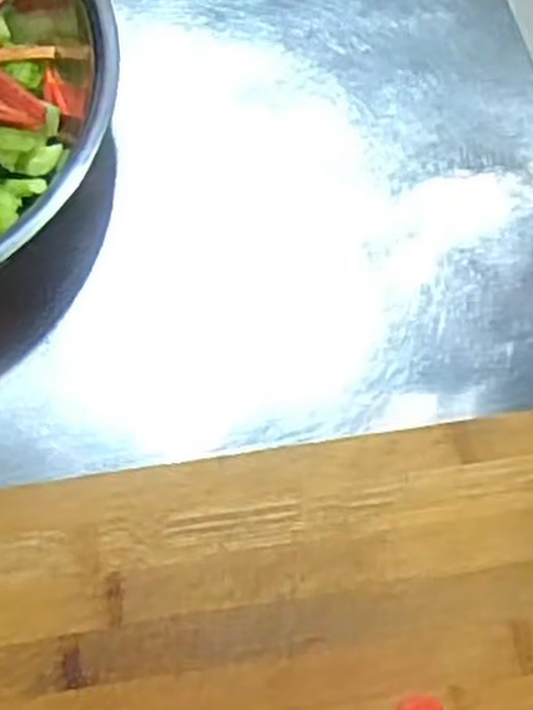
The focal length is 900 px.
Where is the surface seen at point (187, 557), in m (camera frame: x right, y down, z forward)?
(-0.036, 0.086, 0.408)

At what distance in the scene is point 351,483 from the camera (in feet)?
1.392

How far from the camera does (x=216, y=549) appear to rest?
41.0cm

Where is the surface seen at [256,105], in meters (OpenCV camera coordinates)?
(-0.005, -0.144, 0.505)

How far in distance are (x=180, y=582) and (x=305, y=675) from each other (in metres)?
0.062

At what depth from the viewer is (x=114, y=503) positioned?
0.409 metres

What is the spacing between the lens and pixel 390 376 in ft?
1.533

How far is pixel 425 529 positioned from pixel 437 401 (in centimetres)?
7.0

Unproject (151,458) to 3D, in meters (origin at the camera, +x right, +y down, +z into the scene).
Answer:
(-0.056, 0.048, 0.441)

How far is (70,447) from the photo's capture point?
17.24 inches

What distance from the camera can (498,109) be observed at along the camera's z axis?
0.514 meters

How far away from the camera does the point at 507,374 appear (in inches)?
18.54

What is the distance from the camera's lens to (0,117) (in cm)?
44.3

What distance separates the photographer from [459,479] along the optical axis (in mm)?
430

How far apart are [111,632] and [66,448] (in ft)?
0.284

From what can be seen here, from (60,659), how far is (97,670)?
1.6 cm

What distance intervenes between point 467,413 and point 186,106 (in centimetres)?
22.3
